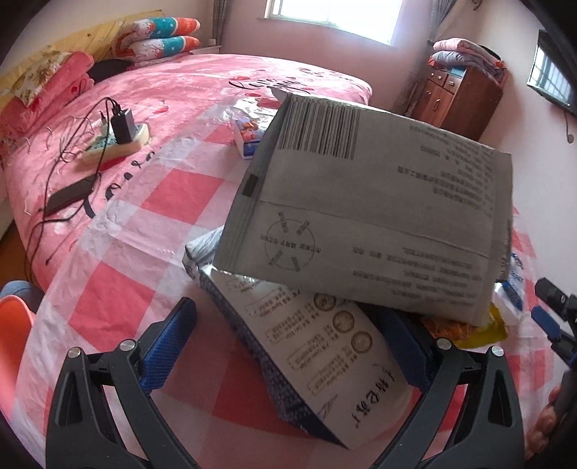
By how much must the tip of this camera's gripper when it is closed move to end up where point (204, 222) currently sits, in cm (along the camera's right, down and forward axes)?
(-5.8, -4.5, 2.3)

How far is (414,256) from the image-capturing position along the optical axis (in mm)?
78

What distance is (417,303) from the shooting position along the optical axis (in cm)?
8.1

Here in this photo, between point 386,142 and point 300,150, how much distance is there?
3.5 centimetres

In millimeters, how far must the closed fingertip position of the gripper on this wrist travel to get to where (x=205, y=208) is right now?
88

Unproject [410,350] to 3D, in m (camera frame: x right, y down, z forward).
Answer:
(0.050, 0.045, 0.069)

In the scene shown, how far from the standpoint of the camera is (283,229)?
0.089m

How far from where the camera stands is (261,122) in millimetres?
259

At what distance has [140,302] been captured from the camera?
0.361 ft

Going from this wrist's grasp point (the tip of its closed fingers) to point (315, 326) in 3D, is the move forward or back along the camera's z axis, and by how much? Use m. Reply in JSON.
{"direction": "back", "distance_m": 0.038}

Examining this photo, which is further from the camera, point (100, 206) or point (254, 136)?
point (100, 206)

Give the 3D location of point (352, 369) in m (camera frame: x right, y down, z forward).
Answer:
(0.030, 0.060, 0.083)

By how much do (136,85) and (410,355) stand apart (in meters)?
1.239

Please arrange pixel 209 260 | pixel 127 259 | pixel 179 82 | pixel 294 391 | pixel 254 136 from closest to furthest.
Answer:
1. pixel 294 391
2. pixel 209 260
3. pixel 127 259
4. pixel 254 136
5. pixel 179 82

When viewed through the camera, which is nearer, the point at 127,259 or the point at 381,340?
the point at 381,340

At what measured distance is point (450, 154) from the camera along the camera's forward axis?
71mm

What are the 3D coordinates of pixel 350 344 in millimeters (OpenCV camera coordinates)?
(30, 50, 90)

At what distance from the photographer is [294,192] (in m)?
0.086

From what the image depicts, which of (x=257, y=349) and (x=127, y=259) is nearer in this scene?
(x=257, y=349)

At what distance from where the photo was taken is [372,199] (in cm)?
7.9

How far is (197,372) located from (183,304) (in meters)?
0.038

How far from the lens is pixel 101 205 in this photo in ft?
0.848

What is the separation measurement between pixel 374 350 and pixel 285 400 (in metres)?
0.047

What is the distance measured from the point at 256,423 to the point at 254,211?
4.16 inches

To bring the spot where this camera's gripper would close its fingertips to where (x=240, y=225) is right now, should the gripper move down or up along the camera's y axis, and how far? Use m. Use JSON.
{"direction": "up", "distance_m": 0.039}

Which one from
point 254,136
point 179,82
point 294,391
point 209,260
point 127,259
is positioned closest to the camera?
point 294,391

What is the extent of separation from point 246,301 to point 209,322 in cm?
3.9
